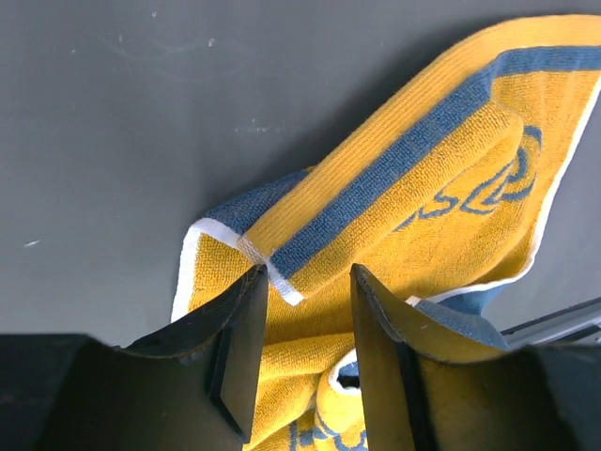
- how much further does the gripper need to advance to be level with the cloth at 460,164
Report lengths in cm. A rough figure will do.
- 3 cm.
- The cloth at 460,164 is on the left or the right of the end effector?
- Right.
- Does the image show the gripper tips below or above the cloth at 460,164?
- Below.
